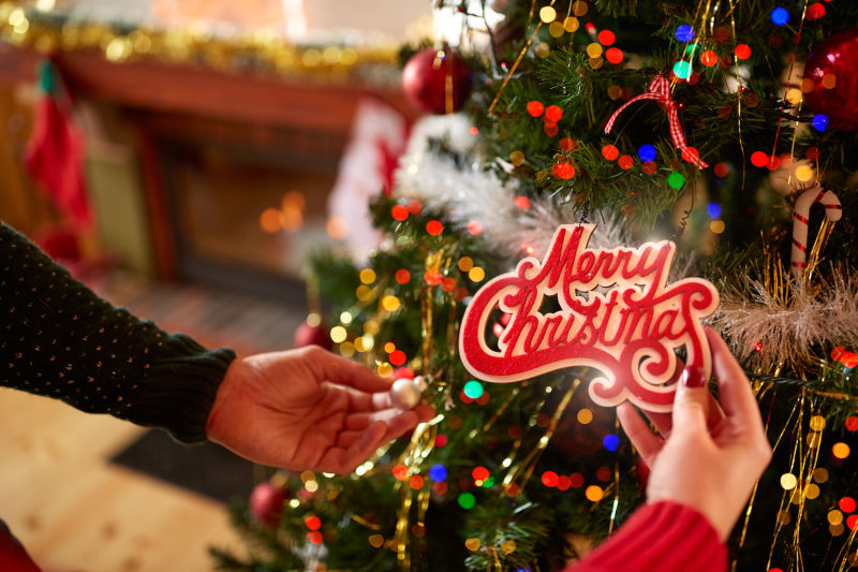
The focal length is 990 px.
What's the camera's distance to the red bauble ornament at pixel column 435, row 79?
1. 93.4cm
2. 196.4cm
1.
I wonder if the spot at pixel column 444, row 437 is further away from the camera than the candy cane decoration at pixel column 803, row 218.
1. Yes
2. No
1.
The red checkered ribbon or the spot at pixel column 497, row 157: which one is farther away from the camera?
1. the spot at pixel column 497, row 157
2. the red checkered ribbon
1.
